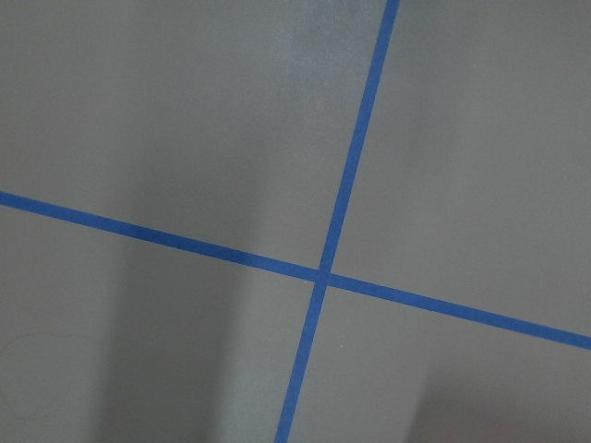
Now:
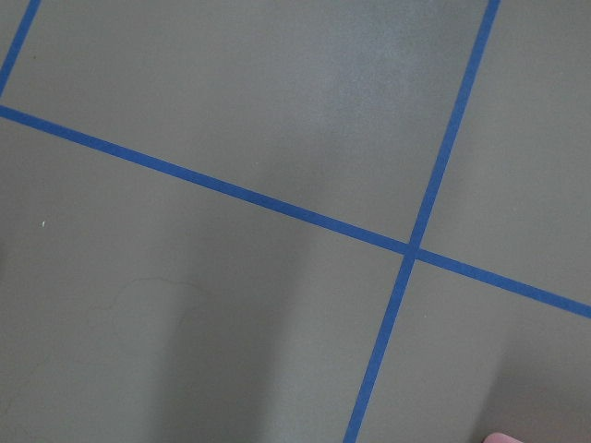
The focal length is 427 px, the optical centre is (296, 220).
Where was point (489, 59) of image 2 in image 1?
[394, 56]
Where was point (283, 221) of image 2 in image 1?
[178, 257]
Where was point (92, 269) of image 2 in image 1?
out of view
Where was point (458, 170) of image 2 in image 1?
[367, 184]
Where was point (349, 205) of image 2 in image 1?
[251, 233]
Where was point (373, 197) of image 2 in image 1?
[277, 221]
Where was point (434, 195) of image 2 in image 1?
[343, 214]
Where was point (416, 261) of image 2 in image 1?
[329, 288]
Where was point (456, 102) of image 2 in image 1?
[361, 108]
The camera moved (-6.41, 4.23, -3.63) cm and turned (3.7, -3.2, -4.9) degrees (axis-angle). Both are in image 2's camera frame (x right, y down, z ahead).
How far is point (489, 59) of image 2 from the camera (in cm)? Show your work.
Same point in image 1: (394, 56)
Lens distortion: small
Corrected for the turn = (394, 56) rotated by (-3.7, 3.2, 4.9) degrees = (429, 94)
Disparity in x = 429 - 489 = -60 px
Pixels from centre = 429 - 296 = 133 px
Depth = (focal length · move right - pixels from centre · move ahead) / disparity = (427 · (-6.41) - 133 · (-3.63)) / (-60) = (-2737.07 - (-482.79)) / (-60) = -2254.28 / (-60) = 37.6 cm
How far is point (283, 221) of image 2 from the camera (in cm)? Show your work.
Same point in image 1: (178, 257)
Lens distortion: small
Corrected for the turn = (178, 257) rotated by (-3.7, 3.2, 4.9) degrees = (199, 275)
Disparity in x = 199 - 283 = -84 px
Pixels from centre = 199 - 296 = -97 px
Depth = (focal length · move right - pixels from centre · move ahead) / disparity = (427 · (-6.41) - (-97) · (-3.63)) / (-84) = (-2737.07 - 352.11) / (-84) = -3089.18 / (-84) = 36.8 cm
